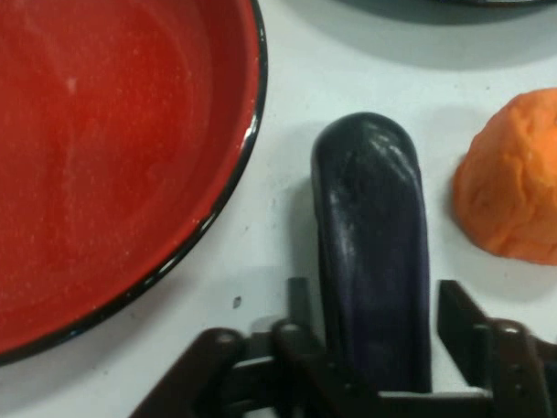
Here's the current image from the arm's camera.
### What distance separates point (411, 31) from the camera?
Roughly 270 millimeters from the viewpoint.

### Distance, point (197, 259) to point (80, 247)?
Estimated: 48 millimeters.

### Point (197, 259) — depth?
Approximately 229 millimeters.

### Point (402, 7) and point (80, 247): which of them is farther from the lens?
Point (402, 7) is more distant.

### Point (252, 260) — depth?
Roughly 229 millimeters from the viewpoint.

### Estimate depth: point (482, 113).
I'd say 254 millimeters.

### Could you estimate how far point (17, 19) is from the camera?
Approximately 268 millimeters.

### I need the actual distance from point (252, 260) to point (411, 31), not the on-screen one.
Just about 138 millimeters.

